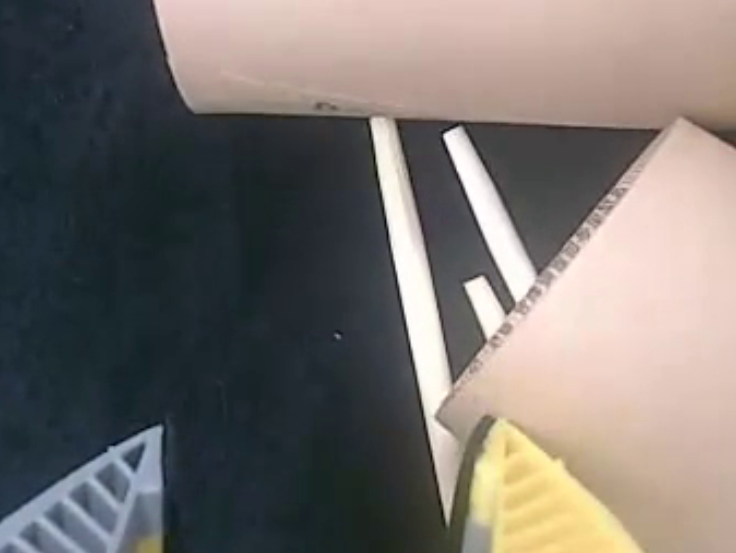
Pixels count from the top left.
Q: please estimate depth for pixel (662, 3)
(a) 187mm
(b) 270mm
(c) 89mm
(d) 129mm
A: d
Q: how far away is pixel (616, 9) from pixel (721, 499)
(a) 160mm
(b) 61mm
(c) 99mm
A: b
Q: Depth comparison between pixel (293, 516) and pixel (721, 499): which is farther?
(a) pixel (721, 499)
(b) pixel (293, 516)
A: b
Q: how far away is pixel (280, 462) from the camera in this shot
(a) 167mm
(b) 332mm
A: a
Q: is the camera less than 90mm away from pixel (285, 538)
(a) No
(b) Yes
A: a
